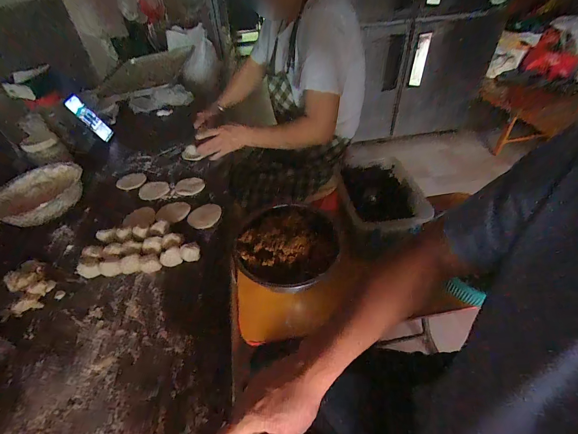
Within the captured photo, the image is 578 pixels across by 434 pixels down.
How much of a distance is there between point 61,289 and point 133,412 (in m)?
0.317

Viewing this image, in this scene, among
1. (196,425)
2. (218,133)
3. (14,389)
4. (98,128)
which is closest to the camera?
(196,425)

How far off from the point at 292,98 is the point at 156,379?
782 mm

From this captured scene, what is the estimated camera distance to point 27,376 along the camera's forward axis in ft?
1.488

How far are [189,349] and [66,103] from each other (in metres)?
0.989

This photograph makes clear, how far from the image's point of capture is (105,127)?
42.67 inches

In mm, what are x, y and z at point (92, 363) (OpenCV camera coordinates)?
(-317, 237, 466)

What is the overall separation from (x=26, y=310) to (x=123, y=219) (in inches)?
10.79

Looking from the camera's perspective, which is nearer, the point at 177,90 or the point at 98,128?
the point at 98,128

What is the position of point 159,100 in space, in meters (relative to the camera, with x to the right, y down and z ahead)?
(-0.586, -0.527, 1.304)

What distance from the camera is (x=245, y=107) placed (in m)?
1.076

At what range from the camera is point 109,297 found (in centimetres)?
55.9

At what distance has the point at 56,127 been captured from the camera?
3.126 ft

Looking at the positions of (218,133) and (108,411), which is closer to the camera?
(108,411)

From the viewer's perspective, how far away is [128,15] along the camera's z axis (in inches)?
54.56

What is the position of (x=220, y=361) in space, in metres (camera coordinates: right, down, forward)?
(-0.109, 0.230, 0.457)

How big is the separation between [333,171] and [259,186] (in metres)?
0.273

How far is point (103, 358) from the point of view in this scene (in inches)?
18.58

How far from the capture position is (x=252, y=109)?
109.1cm

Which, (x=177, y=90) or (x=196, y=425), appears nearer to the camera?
(x=196, y=425)

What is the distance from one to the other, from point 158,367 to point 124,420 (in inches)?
2.90

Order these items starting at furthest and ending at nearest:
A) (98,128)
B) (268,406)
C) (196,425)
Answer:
1. (98,128)
2. (196,425)
3. (268,406)

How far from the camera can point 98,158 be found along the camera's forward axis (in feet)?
3.387
